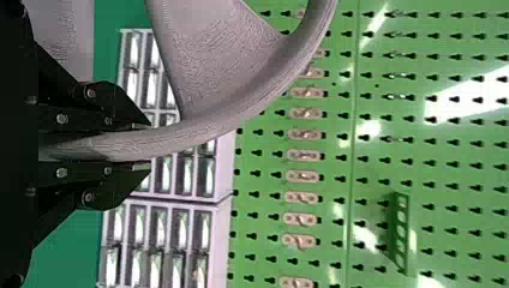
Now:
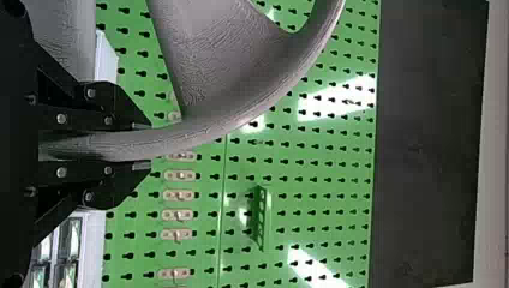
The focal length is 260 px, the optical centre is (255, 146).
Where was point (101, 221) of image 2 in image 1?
[226, 218]
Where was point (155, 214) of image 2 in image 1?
[276, 216]
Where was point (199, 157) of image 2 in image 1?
[323, 157]
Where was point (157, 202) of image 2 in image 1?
[278, 203]
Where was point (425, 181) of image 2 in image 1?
out of view
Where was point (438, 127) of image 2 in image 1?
out of view
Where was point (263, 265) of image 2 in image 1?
out of view
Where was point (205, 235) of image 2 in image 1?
[330, 245]
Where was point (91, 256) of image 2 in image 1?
[219, 251]
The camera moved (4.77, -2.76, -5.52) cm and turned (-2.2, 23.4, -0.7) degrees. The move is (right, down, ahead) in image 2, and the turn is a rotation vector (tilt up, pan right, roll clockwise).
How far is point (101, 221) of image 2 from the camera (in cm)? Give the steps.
Same point in image 1: (226, 218)
Lens distortion: small
Corrected for the turn = (226, 218) rotated by (2.2, -23.4, 0.7) degrees = (106, 216)
Shift in x = 106 - 101 = 5 px, too small to triangulate
Depth ≈ 56.0 cm
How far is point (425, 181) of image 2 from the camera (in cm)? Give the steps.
Same point in image 1: out of view, so can't triangulate
Depth ≈ 99.6 cm
